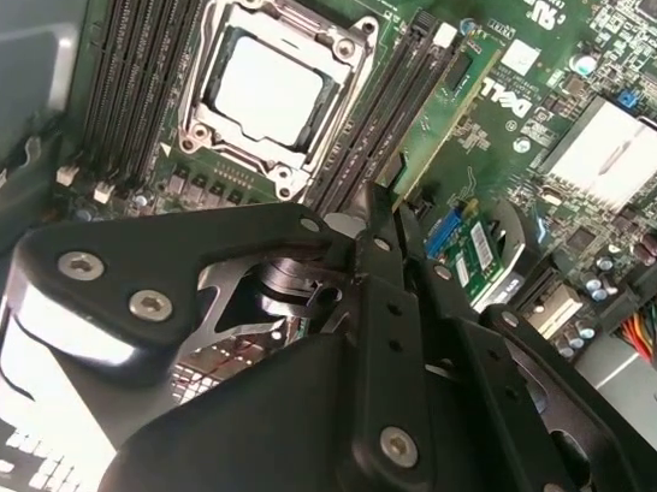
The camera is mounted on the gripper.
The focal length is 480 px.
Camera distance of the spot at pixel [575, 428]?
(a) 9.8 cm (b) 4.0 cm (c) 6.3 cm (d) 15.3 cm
(a) 9.8 cm
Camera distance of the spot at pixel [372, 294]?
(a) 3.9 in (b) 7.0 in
(a) 3.9 in
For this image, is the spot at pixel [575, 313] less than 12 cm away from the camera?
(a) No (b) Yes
(a) No
